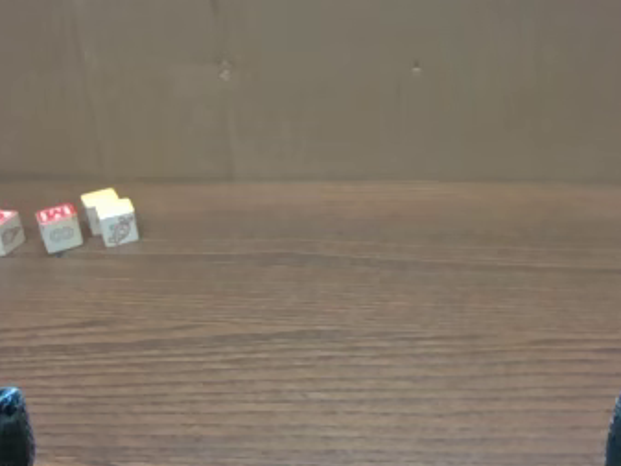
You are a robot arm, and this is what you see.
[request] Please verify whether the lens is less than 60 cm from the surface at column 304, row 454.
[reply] Yes
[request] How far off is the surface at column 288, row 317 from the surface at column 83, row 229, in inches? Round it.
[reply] 10 in
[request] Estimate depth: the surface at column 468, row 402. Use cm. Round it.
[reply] 35 cm
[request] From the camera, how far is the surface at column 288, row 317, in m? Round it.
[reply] 0.43 m
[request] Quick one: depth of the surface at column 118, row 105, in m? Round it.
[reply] 0.63 m
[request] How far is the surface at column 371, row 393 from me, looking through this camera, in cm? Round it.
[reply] 36 cm
